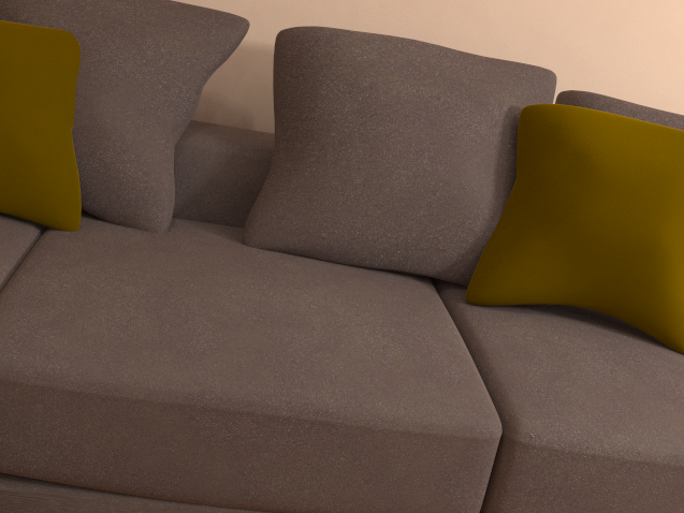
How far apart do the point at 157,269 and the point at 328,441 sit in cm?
61

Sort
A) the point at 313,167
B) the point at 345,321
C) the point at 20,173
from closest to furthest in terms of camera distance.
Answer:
1. the point at 345,321
2. the point at 20,173
3. the point at 313,167

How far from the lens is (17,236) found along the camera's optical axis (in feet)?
7.24

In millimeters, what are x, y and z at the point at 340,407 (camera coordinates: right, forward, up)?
(-2, 1728, -274)

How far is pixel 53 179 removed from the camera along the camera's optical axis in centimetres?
228

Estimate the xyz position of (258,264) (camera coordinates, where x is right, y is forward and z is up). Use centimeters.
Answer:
(-20, 226, -2)

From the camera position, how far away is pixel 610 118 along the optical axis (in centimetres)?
237

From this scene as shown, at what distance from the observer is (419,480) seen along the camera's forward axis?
5.85 feet

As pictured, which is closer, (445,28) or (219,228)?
(219,228)

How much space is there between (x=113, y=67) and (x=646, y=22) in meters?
1.67

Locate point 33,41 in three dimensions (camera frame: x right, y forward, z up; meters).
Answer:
(-0.75, 2.34, 0.53)

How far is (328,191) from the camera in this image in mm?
2365

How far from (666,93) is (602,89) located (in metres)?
0.21

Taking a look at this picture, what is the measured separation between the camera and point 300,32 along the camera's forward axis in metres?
2.49

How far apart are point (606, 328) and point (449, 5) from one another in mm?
1191

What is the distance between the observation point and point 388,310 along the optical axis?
2.14 meters

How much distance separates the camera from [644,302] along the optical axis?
7.19 feet

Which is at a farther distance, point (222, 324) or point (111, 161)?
point (111, 161)

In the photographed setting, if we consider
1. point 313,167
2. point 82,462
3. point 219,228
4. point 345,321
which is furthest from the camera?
point 219,228

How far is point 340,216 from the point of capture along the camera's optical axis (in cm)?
236

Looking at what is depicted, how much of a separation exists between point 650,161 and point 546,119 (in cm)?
28

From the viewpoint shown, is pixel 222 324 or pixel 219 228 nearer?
pixel 222 324

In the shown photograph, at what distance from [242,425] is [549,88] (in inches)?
54.5
